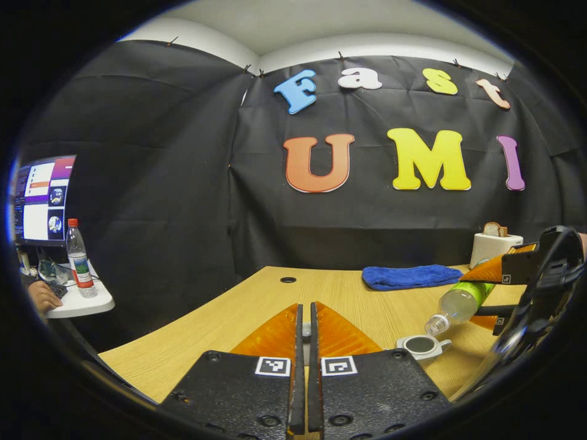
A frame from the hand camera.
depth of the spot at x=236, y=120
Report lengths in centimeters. Roughly 94.9 cm.
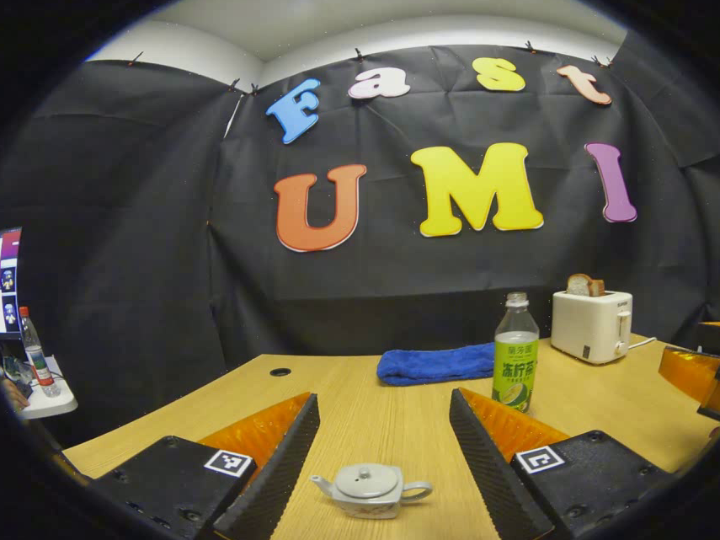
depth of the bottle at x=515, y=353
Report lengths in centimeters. Roughly 27.0 cm.
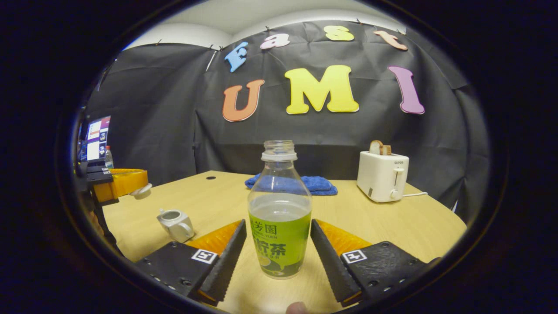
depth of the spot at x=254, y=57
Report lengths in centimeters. Roughly 77.8 cm.
